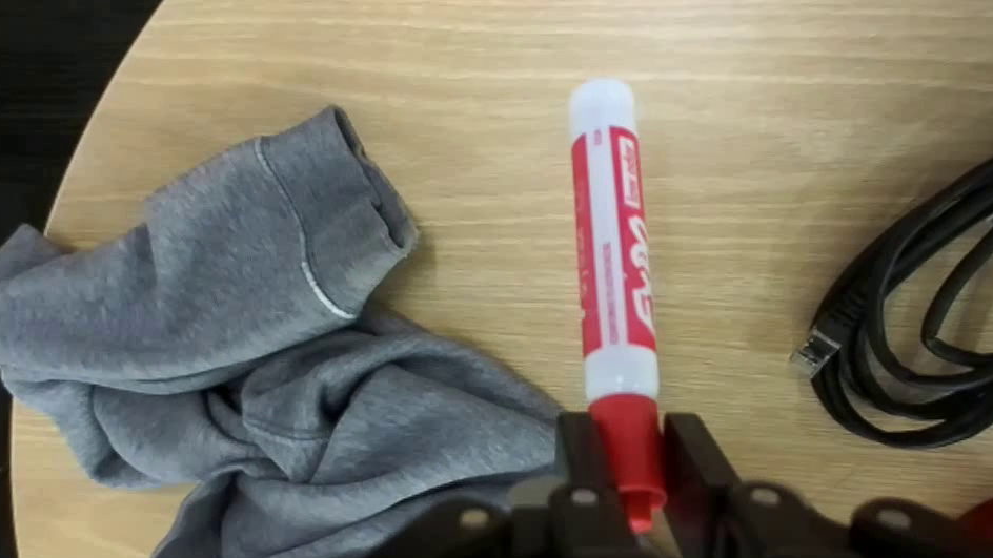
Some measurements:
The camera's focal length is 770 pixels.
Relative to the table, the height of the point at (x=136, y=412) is 4.1 cm.
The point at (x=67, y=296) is 4.7 cm above the table.
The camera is 34.4 cm above the table.
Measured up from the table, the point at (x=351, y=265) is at 4.5 cm.
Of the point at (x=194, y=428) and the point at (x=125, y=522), the point at (x=194, y=428) is higher.
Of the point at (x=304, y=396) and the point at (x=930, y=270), the point at (x=304, y=396) is higher.
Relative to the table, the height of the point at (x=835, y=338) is 2.2 cm.
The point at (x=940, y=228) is 2.9 cm above the table.
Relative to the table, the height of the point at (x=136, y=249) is 3.2 cm.
